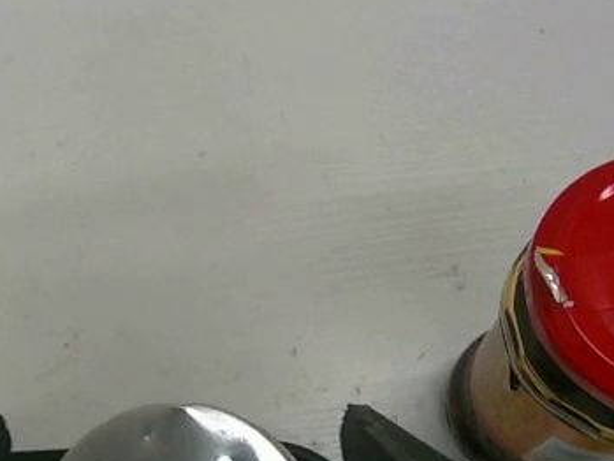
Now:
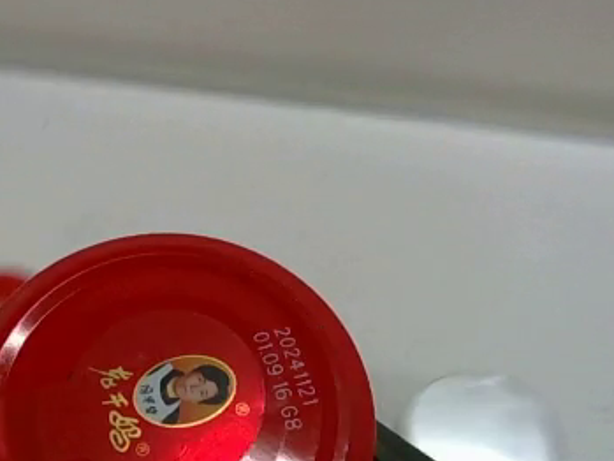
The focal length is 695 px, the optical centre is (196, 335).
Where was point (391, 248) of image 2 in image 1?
[116, 137]
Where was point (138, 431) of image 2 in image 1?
moved
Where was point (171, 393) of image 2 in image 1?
moved
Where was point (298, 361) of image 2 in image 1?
moved
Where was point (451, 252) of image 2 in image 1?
[197, 115]
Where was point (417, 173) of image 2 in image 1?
[128, 13]
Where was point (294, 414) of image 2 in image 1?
moved
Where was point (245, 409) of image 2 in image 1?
moved
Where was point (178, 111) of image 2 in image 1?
out of view
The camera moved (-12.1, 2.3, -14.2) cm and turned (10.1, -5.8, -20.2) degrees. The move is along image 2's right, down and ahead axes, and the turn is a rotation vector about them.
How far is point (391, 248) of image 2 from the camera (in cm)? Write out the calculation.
In image 1: (116, 137)
Lens distortion: small
With the camera's turn undone = (116, 137) rotated by (-10.1, 5.8, 20.2) degrees = (237, 260)
Shift in x = 237 - 391 = -154 px
Pixels from centre = 237 - 196 = 41 px
Depth = (focal length * move right - pixels from centre * move ahead) / shift = (695 * (-12.1) - 41 * (-14.2)) / (-154) = (-8409.5 - (-582.2)) / (-154) = -7827.3 / (-154) = 50.8 cm
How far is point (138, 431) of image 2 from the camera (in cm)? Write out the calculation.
In image 1: it moved, so can't triangulate
Depth: about 10.3 cm
